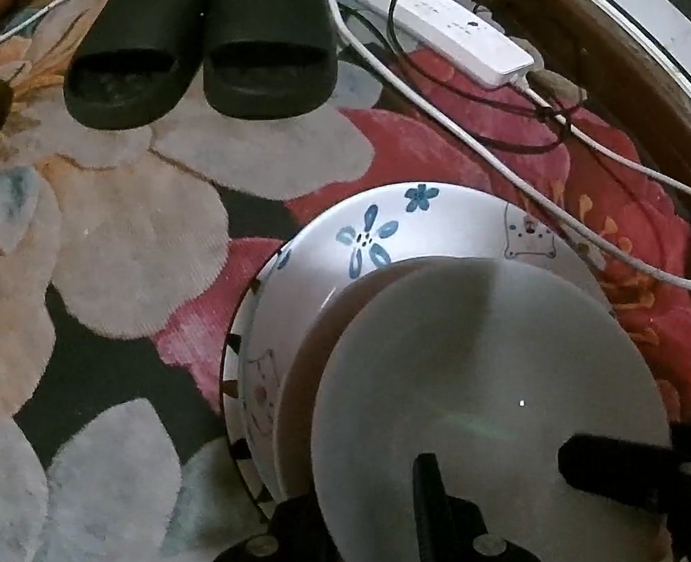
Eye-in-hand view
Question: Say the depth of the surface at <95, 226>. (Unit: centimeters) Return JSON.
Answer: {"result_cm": 22}

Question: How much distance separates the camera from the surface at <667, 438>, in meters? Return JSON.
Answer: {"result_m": 0.10}

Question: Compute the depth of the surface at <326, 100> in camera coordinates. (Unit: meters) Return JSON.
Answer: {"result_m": 0.30}

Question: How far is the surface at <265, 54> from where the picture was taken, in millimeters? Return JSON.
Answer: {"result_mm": 268}

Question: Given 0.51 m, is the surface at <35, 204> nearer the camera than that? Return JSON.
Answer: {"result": true}

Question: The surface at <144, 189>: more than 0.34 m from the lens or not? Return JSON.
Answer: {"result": false}

